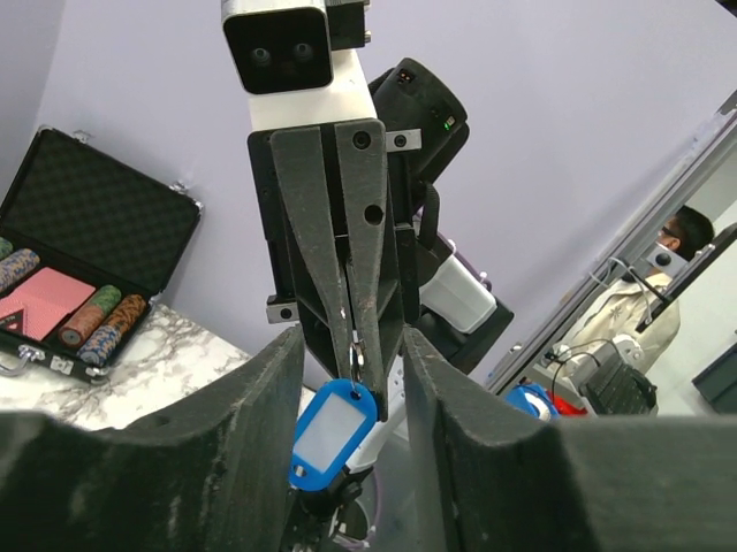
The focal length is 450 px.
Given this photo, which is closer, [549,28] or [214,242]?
[549,28]

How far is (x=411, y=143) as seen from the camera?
212mm

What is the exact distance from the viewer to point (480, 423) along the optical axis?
0.239 feet

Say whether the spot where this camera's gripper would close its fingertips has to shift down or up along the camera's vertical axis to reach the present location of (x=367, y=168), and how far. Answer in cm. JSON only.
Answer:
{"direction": "up", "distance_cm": 6.6}

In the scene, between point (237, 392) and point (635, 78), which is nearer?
point (237, 392)

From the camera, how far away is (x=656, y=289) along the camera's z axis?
2.199 ft

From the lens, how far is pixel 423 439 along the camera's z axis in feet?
0.290

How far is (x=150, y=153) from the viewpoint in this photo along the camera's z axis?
0.852 meters

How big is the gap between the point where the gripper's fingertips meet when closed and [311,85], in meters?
0.127

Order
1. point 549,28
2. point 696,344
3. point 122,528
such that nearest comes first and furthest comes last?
point 122,528 < point 549,28 < point 696,344

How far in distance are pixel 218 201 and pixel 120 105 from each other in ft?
0.794

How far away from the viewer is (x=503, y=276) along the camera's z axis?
0.862 meters

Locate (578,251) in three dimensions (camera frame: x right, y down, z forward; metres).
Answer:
(0.380, -0.056, 0.825)

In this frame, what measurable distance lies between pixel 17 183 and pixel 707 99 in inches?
45.77

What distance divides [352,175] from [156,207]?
30.34 inches

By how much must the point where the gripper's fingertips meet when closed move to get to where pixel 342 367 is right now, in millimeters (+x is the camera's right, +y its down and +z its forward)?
(-4, 12, 11)

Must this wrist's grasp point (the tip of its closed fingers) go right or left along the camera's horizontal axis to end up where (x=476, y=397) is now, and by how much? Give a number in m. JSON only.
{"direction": "right", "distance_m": 0.027}

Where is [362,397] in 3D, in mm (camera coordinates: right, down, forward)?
(-3, 39, 150)

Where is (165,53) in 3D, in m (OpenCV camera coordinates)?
(-0.359, -0.398, 0.777)

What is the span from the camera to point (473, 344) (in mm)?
533

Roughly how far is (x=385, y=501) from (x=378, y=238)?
2.531 ft

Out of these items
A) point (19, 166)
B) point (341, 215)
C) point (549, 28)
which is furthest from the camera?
point (19, 166)

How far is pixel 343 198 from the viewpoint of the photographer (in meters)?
0.190

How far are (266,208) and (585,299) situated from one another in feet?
2.500

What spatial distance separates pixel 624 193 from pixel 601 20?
279 mm

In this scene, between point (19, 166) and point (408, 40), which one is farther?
point (19, 166)

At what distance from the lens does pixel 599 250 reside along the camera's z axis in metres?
0.819
